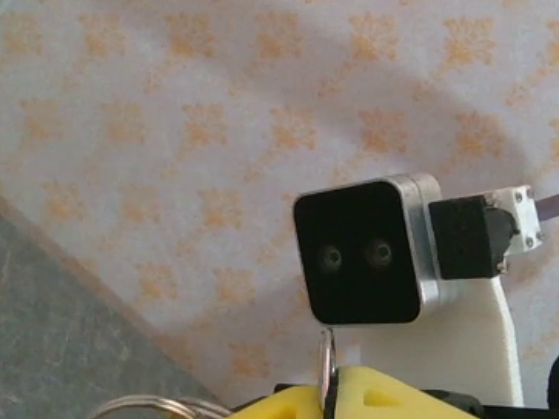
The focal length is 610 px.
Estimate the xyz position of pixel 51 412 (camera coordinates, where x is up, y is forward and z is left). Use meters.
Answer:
(-0.176, 0.550, 0.198)

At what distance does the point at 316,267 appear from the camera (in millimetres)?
186

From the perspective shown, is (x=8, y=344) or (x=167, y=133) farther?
(x=167, y=133)

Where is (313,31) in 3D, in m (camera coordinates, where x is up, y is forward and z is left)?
(0.176, 0.591, -0.034)

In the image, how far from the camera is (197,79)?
63.3cm

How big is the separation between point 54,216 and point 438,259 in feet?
2.08

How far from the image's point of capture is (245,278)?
69.6 centimetres

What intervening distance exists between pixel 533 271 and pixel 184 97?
16.15 inches

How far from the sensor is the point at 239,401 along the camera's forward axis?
74.6 centimetres

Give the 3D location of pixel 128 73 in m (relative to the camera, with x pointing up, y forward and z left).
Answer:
(0.145, 0.648, 0.159)

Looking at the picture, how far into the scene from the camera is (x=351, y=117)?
0.61 m

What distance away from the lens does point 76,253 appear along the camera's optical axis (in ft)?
2.41

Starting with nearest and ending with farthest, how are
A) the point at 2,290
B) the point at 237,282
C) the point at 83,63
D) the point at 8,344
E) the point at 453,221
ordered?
the point at 453,221 < the point at 8,344 < the point at 2,290 < the point at 83,63 < the point at 237,282

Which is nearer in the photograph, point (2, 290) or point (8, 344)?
point (8, 344)

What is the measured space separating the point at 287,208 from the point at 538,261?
0.27 metres

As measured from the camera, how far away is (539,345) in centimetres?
64.5

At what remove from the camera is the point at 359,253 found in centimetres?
17.6

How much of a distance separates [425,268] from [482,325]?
0.03 metres

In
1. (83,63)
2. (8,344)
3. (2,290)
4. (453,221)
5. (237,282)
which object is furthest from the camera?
(237,282)

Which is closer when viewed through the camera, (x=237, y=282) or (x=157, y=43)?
(x=157, y=43)

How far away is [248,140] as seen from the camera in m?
0.64

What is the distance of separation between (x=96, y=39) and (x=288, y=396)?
62.5cm

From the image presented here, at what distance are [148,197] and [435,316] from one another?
0.55 meters
